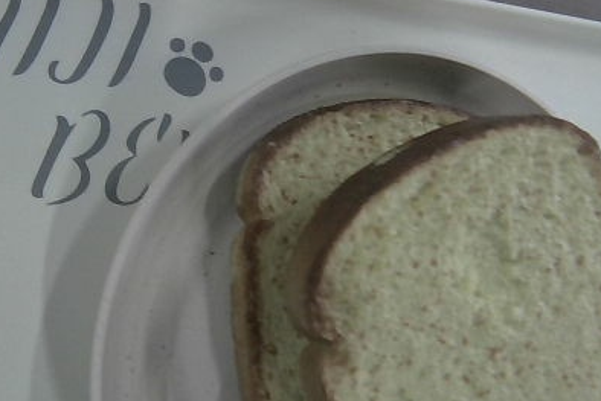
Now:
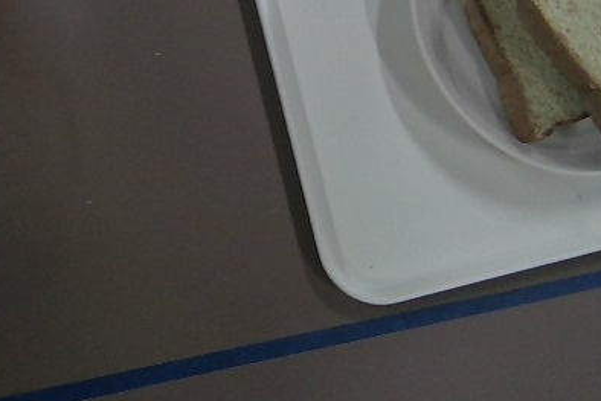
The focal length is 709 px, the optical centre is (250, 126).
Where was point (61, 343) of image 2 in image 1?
out of view
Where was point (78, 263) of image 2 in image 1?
out of view
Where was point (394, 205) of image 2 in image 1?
out of view
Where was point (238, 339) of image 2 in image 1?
out of view
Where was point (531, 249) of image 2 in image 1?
out of view
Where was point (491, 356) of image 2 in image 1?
out of view
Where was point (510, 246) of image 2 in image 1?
out of view
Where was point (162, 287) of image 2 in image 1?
out of view
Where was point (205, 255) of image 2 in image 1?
out of view
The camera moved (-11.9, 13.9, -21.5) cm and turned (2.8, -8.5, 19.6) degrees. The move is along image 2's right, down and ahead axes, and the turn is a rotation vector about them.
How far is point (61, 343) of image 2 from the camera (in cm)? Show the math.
Same point in image 1: out of view, so can't triangulate
Depth by eye ≈ 37.7 cm
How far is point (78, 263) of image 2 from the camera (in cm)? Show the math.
Same point in image 1: out of view, so can't triangulate
Depth by eye ≈ 38.7 cm
